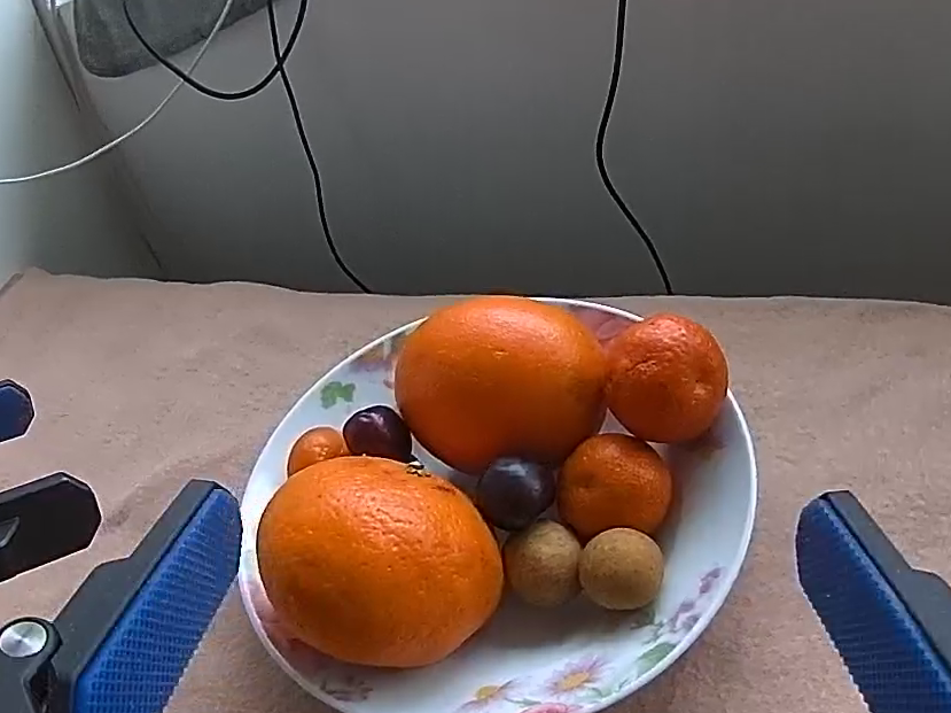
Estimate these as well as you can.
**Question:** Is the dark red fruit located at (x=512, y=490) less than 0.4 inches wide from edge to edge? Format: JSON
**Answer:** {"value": false}

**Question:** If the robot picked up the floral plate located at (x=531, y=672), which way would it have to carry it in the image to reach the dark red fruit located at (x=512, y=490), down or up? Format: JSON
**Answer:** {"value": "up"}

